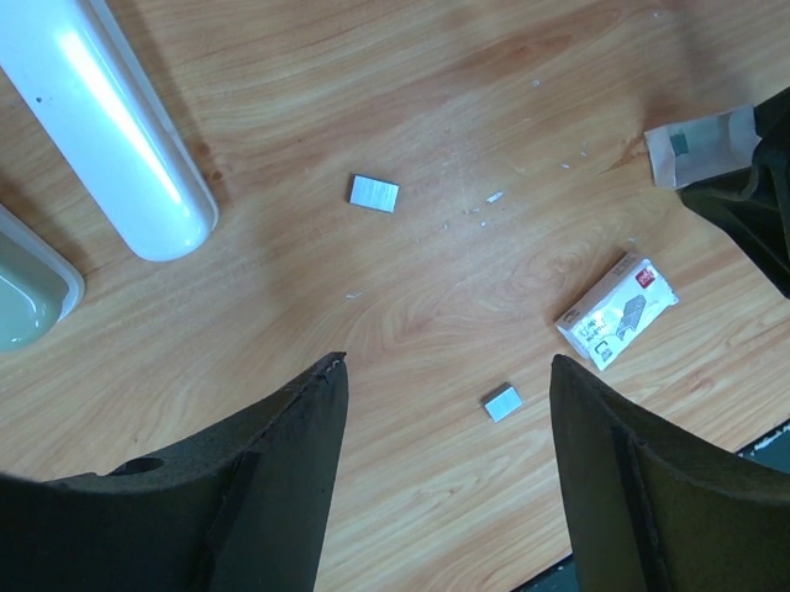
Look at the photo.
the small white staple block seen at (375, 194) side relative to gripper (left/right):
left
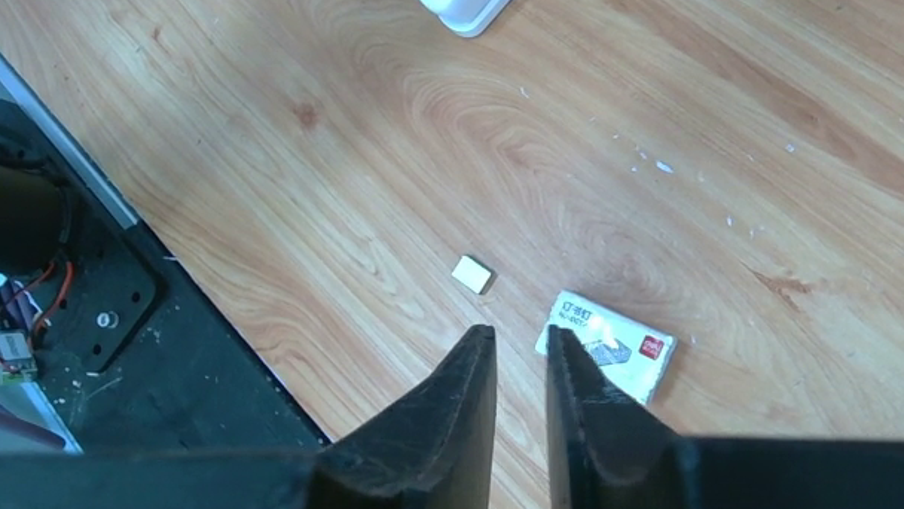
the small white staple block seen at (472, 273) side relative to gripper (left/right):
left
